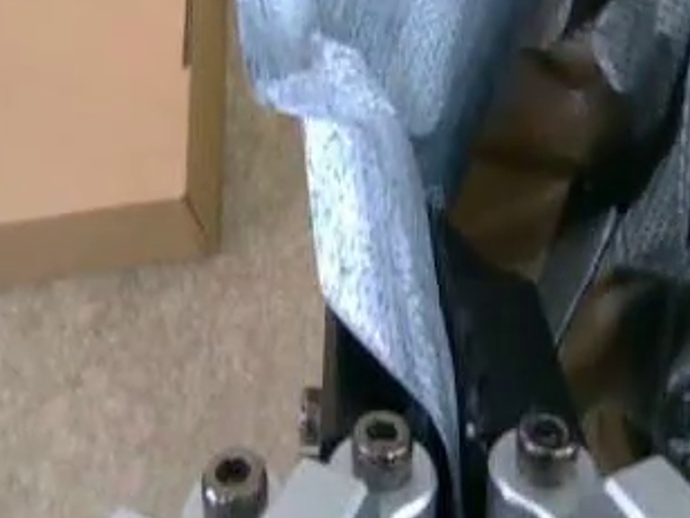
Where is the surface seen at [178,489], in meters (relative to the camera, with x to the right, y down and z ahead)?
(-0.090, 0.094, 0.397)

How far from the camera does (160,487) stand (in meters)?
0.398

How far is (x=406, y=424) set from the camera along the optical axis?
0.098 meters

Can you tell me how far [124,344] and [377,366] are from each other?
0.350 metres

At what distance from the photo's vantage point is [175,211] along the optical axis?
1.321 ft

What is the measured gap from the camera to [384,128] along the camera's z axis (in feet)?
0.365

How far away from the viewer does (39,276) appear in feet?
1.450

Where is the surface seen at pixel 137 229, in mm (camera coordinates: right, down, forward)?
(-116, -12, 412)

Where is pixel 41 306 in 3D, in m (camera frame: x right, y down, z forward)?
(-0.184, 0.021, 0.445)

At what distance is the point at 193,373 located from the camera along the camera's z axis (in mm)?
419

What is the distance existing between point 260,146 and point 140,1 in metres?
0.098

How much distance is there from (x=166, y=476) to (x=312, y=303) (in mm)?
108

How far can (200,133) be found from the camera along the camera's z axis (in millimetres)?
426

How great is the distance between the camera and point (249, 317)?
427 mm

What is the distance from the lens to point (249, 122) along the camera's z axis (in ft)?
1.554
